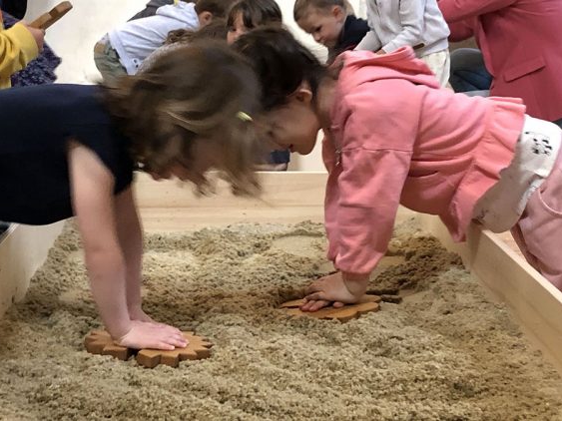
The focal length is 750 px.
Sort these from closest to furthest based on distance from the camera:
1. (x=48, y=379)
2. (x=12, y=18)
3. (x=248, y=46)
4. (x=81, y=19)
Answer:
(x=48, y=379) → (x=248, y=46) → (x=12, y=18) → (x=81, y=19)

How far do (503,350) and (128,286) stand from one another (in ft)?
1.88

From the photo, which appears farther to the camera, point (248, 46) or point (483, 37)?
point (483, 37)

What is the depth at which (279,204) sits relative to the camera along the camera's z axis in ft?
5.98

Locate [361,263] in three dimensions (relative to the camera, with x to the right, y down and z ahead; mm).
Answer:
(131, 86, 1224)

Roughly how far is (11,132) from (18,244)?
32cm

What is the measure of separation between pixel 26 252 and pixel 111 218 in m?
0.46

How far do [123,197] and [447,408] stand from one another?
0.58 metres

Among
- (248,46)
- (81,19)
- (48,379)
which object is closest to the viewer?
(48,379)

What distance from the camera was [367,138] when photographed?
46.3 inches

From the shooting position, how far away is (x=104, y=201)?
102 centimetres

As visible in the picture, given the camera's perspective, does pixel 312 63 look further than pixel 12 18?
No

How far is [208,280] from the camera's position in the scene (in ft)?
4.68

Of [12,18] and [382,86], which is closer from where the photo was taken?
[382,86]

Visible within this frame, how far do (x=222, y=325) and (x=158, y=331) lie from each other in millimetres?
123

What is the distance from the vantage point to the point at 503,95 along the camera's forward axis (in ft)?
6.67

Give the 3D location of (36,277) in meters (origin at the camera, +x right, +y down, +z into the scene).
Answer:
(-0.46, 0.13, 1.42)

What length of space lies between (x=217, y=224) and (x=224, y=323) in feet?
2.02

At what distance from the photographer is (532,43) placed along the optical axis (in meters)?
1.97

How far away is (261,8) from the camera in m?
1.96

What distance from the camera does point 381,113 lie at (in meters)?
1.17

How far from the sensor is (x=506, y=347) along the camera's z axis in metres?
1.07

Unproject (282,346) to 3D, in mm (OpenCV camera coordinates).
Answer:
(3, 199, 1100)
